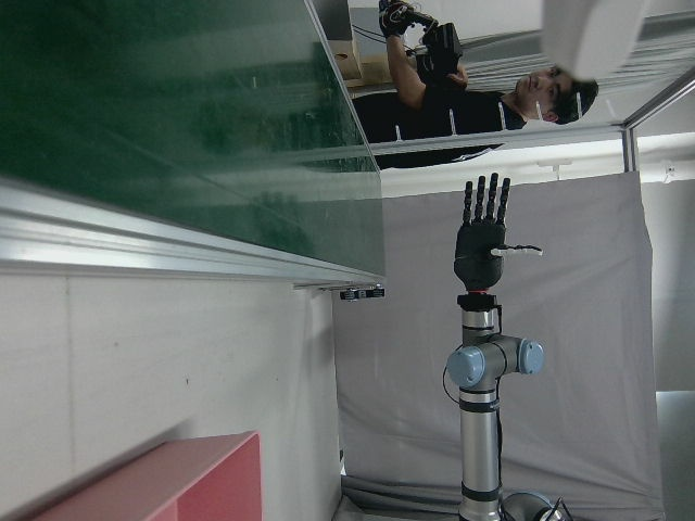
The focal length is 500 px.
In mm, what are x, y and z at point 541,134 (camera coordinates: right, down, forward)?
(572, -377, 1491)

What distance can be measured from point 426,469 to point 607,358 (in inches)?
25.04

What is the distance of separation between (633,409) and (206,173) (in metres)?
1.57

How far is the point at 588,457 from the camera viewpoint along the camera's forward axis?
1454 mm

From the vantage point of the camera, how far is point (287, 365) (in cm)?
106.5

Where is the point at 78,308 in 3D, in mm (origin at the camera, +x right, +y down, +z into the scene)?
(-238, 43, 440)

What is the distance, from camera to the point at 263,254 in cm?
30.8

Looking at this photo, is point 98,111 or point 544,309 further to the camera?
point 544,309

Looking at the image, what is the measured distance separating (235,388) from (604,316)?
1150mm

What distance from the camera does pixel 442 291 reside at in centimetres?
154.9

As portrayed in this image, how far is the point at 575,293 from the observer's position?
4.856 ft

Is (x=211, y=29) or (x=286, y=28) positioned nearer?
(x=211, y=29)

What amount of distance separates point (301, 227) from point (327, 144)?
17.6cm

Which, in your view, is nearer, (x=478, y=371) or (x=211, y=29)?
(x=211, y=29)

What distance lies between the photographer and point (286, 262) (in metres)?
0.36

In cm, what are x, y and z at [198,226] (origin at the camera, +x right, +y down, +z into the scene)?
(-6.7, -1.5, 22.1)

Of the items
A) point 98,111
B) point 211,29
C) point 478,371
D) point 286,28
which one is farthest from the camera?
point 478,371

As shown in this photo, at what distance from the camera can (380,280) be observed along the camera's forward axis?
3.697 ft

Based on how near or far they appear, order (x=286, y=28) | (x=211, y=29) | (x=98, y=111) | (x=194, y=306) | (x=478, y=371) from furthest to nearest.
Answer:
(x=478, y=371) > (x=194, y=306) > (x=286, y=28) > (x=211, y=29) > (x=98, y=111)

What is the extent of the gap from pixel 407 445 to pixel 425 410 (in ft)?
0.41

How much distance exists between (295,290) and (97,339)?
71.0 centimetres

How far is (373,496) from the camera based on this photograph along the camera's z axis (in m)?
1.54

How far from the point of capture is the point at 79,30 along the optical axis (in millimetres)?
147
